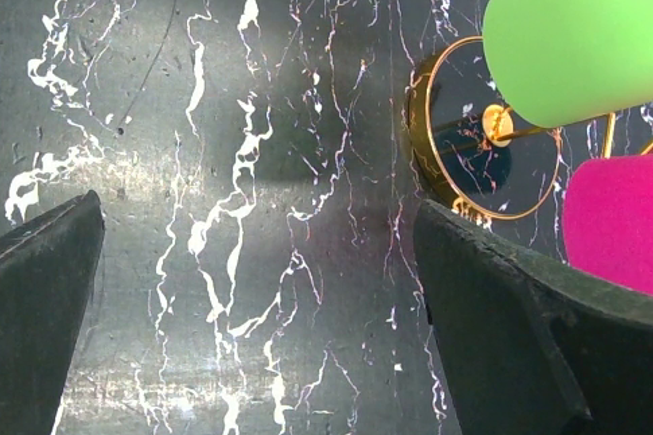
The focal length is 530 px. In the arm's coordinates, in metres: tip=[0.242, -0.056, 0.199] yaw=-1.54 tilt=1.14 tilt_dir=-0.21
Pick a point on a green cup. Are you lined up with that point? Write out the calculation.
Green cup: pixel (591, 35)
Spot straight below the gripper: (118, 235)
Offset right in the image ≈ 0.153 m
Offset up in the image ≈ 0.079 m
Image right, in the arm's axes = (cos(yaw), sin(yaw)) = (cos(-1.54), sin(-1.54)) = (0.031, -1.000)
Image up, in the arm's axes = (-sin(yaw), cos(yaw)) = (1.000, 0.031)
Move = offset right × image right + offset up × image up = 0.153 × (0.031, -1.000) + 0.079 × (1.000, 0.031) = (0.084, -0.151) m
New position = tip + move = (0.242, -0.056) + (0.084, -0.151) = (0.326, -0.207) m
Length of the move = √(0.084² + (-0.151)²) = 0.173 m
Lined up (within 0.02 m)? 0.173 ≥ 0.02, so no
